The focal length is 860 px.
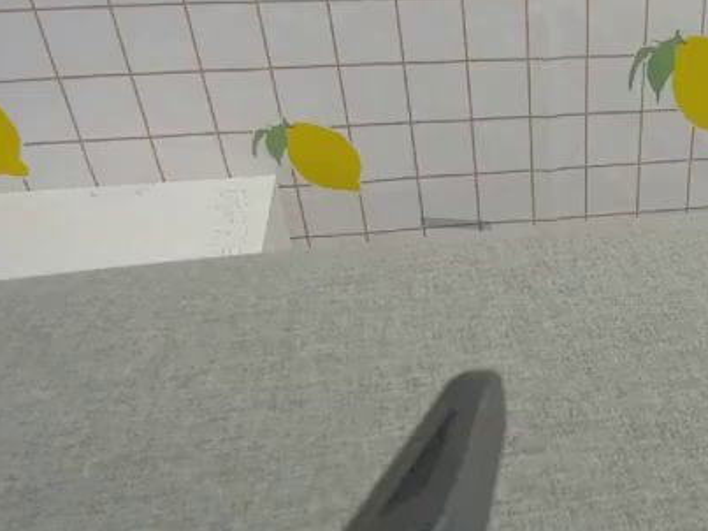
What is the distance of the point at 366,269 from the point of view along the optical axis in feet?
0.77

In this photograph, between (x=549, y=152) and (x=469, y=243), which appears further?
(x=549, y=152)

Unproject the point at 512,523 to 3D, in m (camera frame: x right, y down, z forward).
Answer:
(0.026, 0.044, 0.144)

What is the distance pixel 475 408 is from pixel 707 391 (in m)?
0.09

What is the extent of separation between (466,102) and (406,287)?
540 mm

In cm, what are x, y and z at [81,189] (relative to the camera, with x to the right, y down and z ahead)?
(-20.8, -5.9, 79.4)

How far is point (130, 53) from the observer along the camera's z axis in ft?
2.39

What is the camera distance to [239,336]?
0.21 m

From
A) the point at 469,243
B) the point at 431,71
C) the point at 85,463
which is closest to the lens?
the point at 85,463

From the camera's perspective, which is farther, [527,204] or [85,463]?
[527,204]

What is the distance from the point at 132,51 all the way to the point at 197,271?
520 millimetres

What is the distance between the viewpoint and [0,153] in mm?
779

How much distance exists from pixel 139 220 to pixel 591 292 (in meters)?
0.57

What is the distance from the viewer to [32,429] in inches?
7.58

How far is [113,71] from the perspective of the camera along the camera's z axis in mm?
738

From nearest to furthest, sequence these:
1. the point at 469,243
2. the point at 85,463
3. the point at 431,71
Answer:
the point at 85,463
the point at 469,243
the point at 431,71

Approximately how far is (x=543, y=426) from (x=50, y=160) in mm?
678

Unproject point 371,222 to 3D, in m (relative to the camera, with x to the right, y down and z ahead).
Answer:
(0.017, -0.039, 0.802)

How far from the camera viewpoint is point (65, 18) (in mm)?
718

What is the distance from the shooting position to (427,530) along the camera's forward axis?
0.08m

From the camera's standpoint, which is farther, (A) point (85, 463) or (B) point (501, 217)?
(B) point (501, 217)

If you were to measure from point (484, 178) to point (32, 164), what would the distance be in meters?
0.35

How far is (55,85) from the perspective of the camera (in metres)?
0.75
